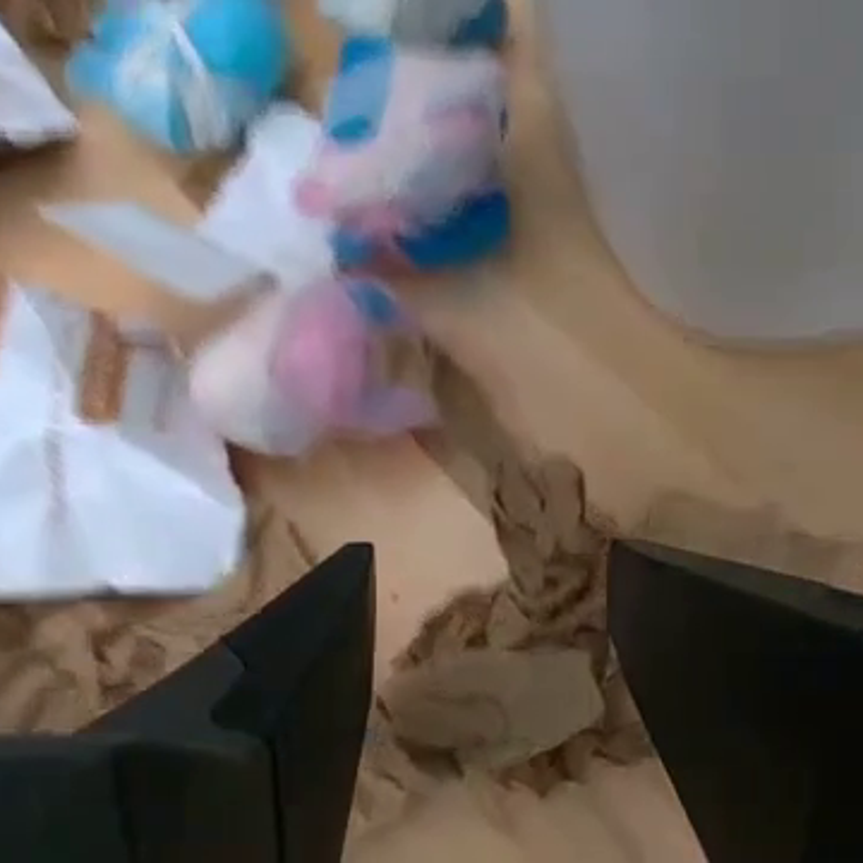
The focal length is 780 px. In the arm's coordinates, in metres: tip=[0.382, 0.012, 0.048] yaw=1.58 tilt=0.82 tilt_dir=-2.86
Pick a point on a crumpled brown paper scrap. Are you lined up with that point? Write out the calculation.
Crumpled brown paper scrap: at (499, 684)
Going straight down, the gripper lands at: (539, 629)
Offset right in the picture: about -0.008 m
Offset up in the picture: about -0.010 m
Picture right, in the arm's axes = (cos(yaw), sin(yaw)) = (cos(1.58), sin(1.58)) = (-0.009, 1.000)
Picture up, in the arm's axes = (-sin(yaw), cos(yaw)) = (-1.000, -0.009)
Move = offset right * picture right + offset up * picture up = -0.008 * (-0.009, 1.000) + (-0.010) * (-1.000, -0.009) = (0.010, -0.008) m
New position = tip + move = (0.382, 0.012) + (0.010, -0.008) = (0.392, 0.004) m
Length of the move = sqrt(0.010^2 + (-0.008)^2) = 0.013 m
Lined up (within 0.02 m)? 0.013 < 0.02, so yes
